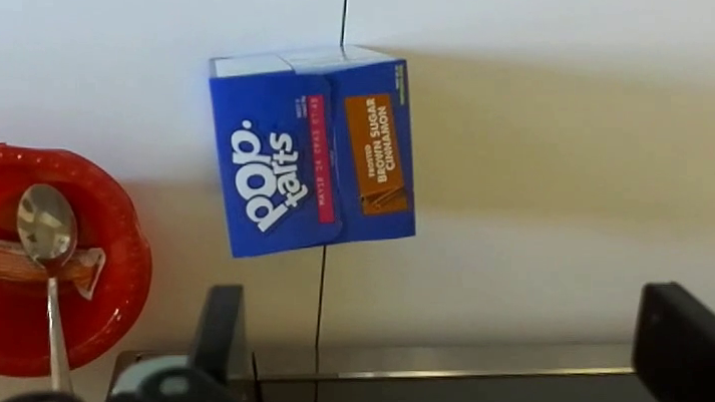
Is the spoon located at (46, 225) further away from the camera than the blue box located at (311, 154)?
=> Yes
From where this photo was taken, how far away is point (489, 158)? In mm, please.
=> Somewhere near 526 millimetres.
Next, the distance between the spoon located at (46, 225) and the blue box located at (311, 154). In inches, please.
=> Looks like 7.9 inches.
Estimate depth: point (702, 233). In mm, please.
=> Point (702, 233) sits about 574 millimetres away.
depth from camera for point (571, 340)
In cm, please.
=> Close to 57.6 centimetres.
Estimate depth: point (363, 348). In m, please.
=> Looks like 0.541 metres.
